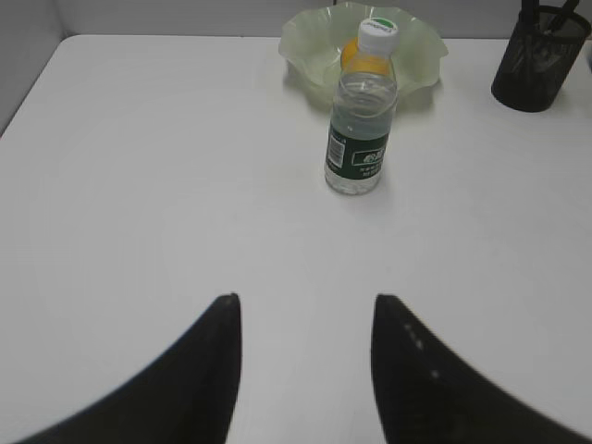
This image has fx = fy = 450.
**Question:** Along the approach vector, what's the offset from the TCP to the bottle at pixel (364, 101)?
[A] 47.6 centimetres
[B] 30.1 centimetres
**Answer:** [B]

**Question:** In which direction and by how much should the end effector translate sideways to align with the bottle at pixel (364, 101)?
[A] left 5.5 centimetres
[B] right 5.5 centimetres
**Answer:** [B]

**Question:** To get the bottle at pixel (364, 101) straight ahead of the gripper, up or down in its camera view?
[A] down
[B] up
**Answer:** [B]

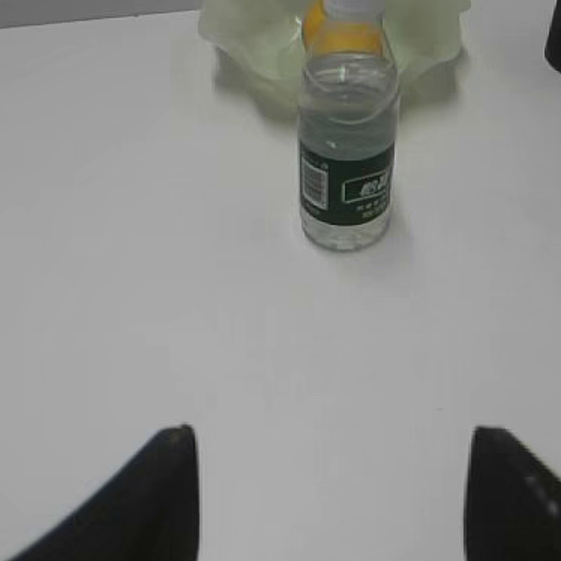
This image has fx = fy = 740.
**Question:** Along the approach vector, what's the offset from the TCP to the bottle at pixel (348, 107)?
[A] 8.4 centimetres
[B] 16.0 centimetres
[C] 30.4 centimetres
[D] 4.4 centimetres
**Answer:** [C]

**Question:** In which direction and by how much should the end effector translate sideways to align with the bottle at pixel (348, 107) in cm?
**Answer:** right 1.4 centimetres

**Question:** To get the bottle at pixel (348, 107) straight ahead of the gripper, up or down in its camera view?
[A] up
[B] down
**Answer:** [A]

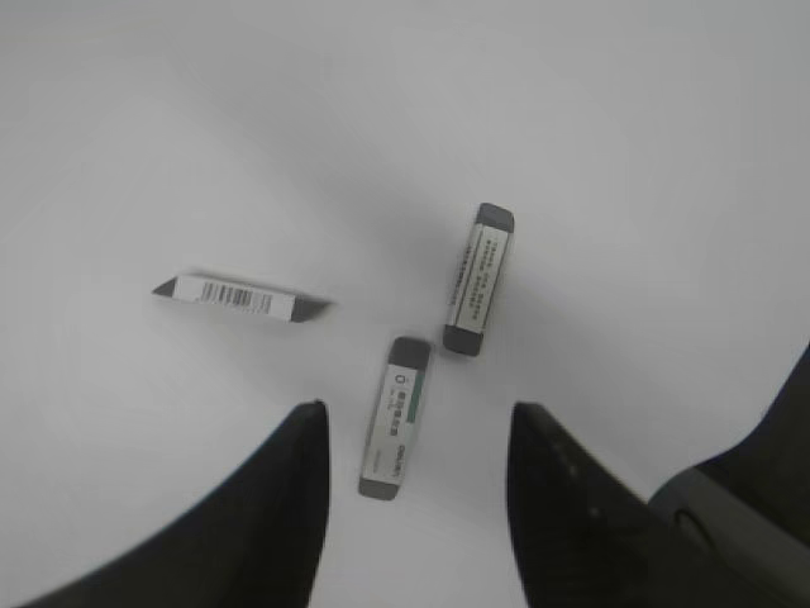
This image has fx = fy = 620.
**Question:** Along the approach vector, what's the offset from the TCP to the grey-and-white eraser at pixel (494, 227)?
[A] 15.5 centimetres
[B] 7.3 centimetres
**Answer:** [A]

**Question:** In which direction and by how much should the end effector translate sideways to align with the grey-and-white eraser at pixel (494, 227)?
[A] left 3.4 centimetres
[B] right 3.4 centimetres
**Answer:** [B]

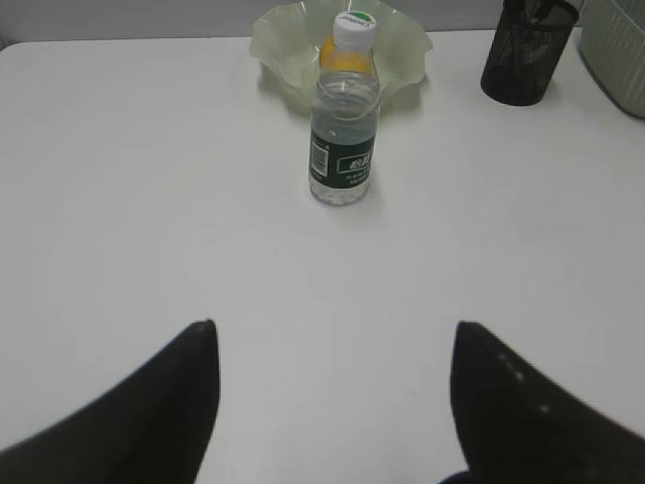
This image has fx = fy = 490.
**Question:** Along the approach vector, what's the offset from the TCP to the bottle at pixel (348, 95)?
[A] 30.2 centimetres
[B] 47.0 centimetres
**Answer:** [A]

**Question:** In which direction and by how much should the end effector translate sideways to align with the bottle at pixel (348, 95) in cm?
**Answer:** right 1.5 centimetres

